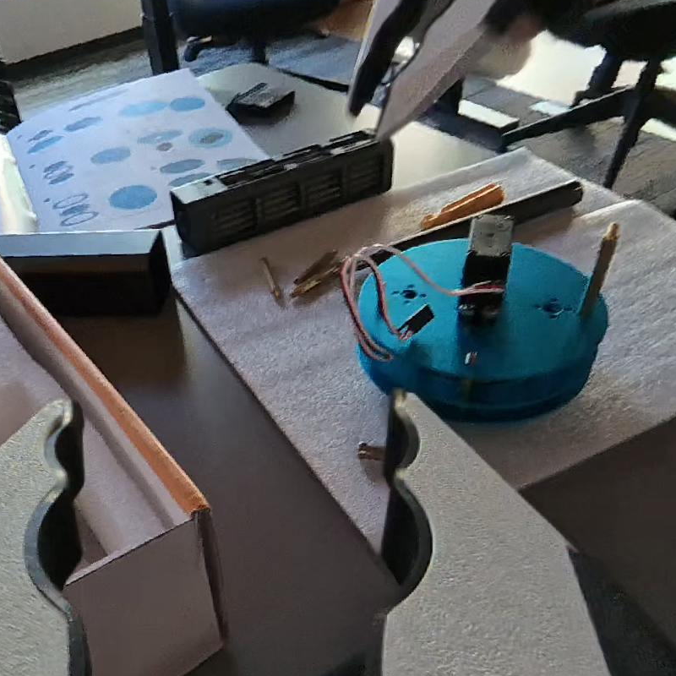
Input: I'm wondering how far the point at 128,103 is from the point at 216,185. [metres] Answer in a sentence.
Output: The point at 216,185 and the point at 128,103 are 0.280 metres apart.
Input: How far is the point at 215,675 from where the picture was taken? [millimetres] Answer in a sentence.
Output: From the lens, the point at 215,675 is about 244 millimetres away.
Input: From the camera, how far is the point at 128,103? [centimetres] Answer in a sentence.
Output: The point at 128,103 sits 71.9 centimetres from the camera.
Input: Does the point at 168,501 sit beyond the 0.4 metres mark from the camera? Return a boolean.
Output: False
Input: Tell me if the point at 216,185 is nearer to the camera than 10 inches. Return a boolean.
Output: False
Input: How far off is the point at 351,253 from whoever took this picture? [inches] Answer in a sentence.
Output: The range from the camera to the point at 351,253 is 19.1 inches.
